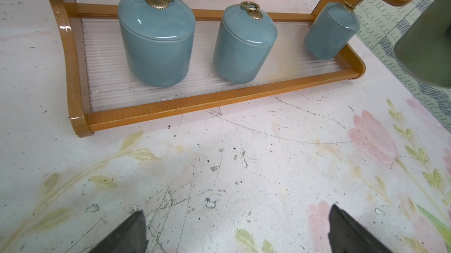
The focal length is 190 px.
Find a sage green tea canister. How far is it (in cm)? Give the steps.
Location: (156, 19)
Edges: (124, 44), (194, 29)
Span in pixels = √((194 − 124)² + (44 − 29)²) = 72 px
Actual span ≈ 7.3 cm
Depth = focal length × actual span / span in pixels = 190 × 7.3 / 72 = 19.3 cm
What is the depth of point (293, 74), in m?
0.353
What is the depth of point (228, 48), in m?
0.243
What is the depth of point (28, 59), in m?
0.226
